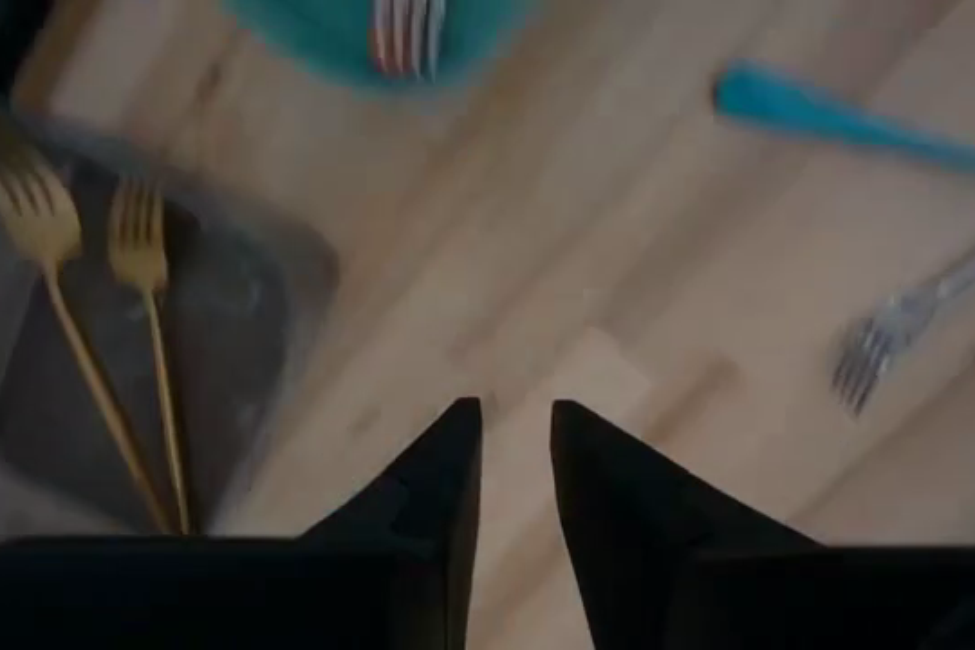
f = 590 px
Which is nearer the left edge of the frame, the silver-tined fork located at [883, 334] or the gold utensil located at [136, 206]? The gold utensil.
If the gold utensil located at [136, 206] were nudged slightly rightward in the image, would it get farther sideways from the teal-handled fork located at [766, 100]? No.
